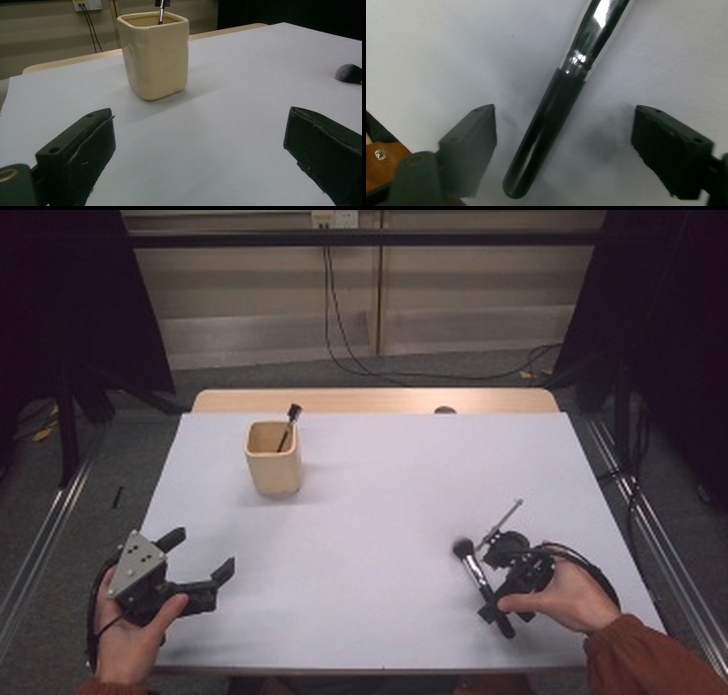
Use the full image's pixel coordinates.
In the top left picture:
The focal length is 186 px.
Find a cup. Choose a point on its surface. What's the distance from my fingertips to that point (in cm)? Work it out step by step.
Where the fingertips would meet: at (197, 115), depth ≈ 11.4 cm
Cup: at (155, 56), depth ≈ 23.8 cm
Ahead = object depth - fingertip depth = 23.8 - 11.4 = 12.4 cm
Right of the fingertips ≈ -4.2 cm
Down from the fingertips ≈ -6.7 cm
Straight-line distance = √(ahead² + right² + down²) = √(12.4² + (-4.2)² + (-6.7)²) = 14.7 cm
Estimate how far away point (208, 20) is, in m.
1.85
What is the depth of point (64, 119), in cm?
25.3
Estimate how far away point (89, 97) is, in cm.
29.5
